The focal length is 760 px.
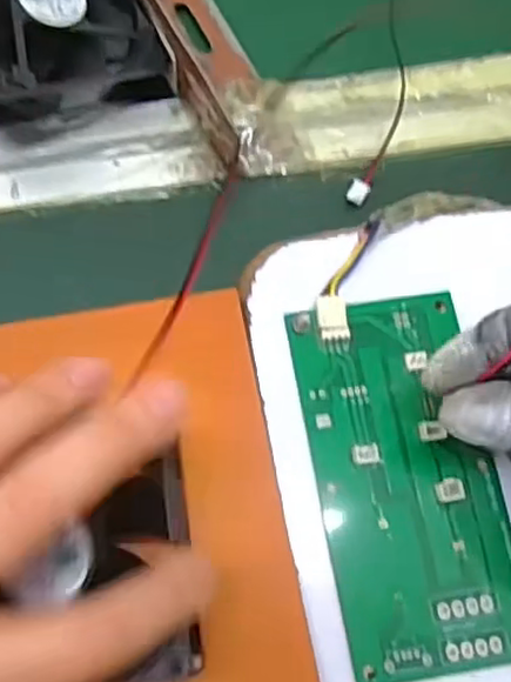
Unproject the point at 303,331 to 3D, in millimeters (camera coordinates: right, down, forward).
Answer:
(18, -3, 287)

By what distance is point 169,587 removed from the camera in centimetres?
19.9

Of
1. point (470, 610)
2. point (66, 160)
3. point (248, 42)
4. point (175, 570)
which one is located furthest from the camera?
point (248, 42)

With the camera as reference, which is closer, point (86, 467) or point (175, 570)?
point (86, 467)

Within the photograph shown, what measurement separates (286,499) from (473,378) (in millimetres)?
78

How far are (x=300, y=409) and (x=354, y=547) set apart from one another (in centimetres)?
5.3

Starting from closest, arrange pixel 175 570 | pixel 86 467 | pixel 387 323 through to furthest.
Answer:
pixel 86 467, pixel 175 570, pixel 387 323

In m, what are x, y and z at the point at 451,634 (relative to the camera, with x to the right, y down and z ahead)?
(0.067, 0.100, 0.257)

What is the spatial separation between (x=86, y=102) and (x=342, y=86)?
0.381ft

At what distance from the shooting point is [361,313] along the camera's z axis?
11.50 inches

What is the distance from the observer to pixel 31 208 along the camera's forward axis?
319 millimetres

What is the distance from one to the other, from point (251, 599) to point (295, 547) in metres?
0.024

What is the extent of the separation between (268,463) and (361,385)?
0.046m

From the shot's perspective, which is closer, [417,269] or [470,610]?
[470,610]

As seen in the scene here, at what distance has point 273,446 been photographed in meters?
0.274

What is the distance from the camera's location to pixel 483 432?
23.9 centimetres

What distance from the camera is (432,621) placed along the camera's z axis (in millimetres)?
258

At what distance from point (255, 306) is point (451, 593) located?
12.5 centimetres

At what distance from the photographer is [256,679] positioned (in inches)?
9.68

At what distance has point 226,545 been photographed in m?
0.258

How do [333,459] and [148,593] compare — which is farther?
[333,459]

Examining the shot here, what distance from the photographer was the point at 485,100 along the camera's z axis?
354 mm

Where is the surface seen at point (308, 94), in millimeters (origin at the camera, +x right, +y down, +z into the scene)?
(23, -110, 348)
